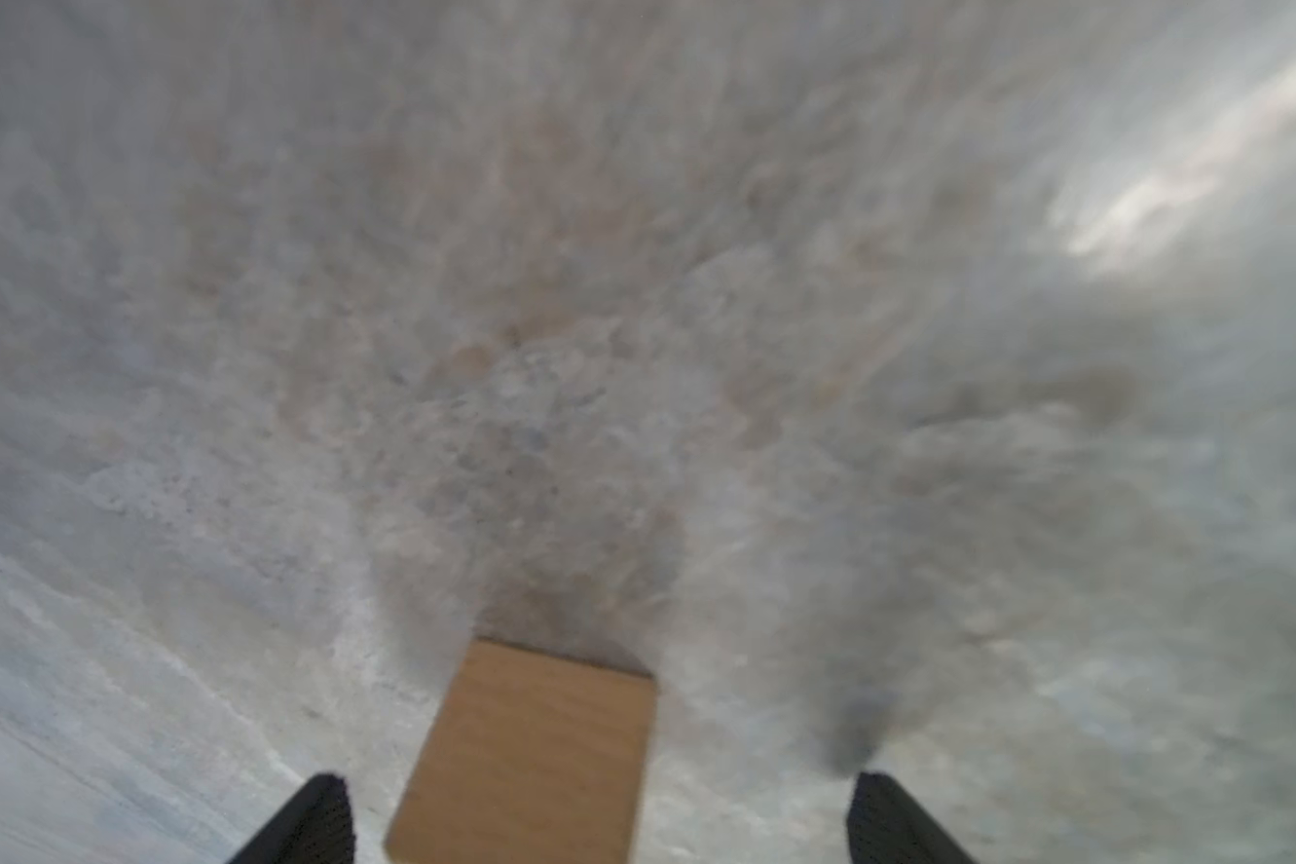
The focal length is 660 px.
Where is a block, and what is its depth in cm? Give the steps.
Pixel: (520, 807)
Endpoints: (409, 782), (634, 833)
Size in the image = √((634 − 409)² + (833 − 782)²) = 231 px
Physical size ≈ 3.0 cm
Distance from the camera = focal length × physical size / size in the image = 660 × 3.0 / 231 = 8.6 cm
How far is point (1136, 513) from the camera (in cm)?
6.1
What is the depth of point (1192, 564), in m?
0.06
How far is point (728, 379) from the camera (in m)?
0.06
